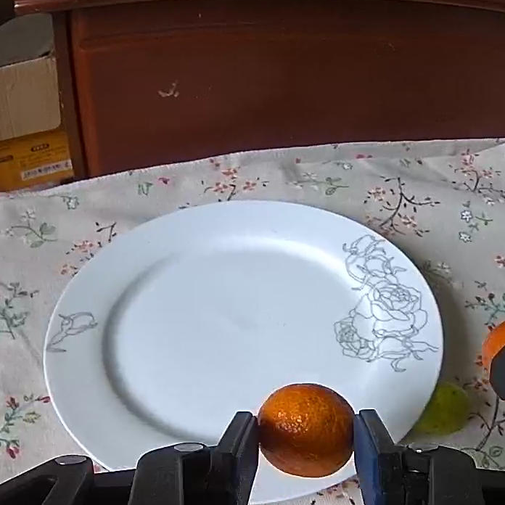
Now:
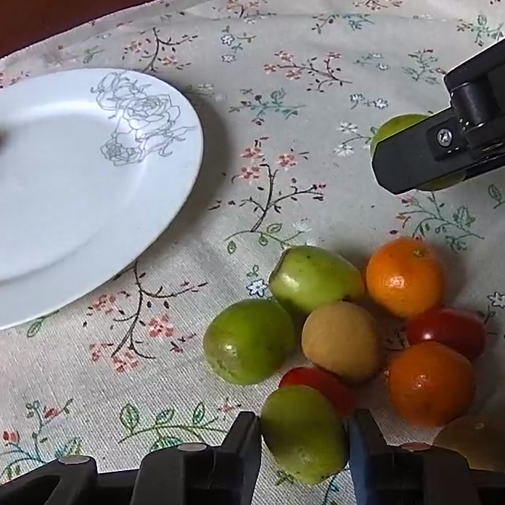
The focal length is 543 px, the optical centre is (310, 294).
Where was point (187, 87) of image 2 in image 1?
[425, 264]
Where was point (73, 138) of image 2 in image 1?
[313, 284]
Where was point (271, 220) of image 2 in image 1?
[493, 441]
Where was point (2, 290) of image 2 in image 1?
hidden
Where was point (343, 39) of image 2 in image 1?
out of view
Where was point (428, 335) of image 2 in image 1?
out of view
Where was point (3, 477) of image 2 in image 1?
out of view
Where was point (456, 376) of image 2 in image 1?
out of view
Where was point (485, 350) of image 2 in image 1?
out of view
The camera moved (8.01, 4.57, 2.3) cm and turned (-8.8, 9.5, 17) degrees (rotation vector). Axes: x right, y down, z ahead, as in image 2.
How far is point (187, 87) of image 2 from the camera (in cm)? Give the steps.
Same point in image 1: (425, 264)
Lens distortion: too large to triangulate
Depth by eye ≈ 32.5 cm
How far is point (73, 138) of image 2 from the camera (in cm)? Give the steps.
Same point in image 1: (313, 284)
Lens distortion: too large to triangulate
Depth by eye ≈ 28.9 cm
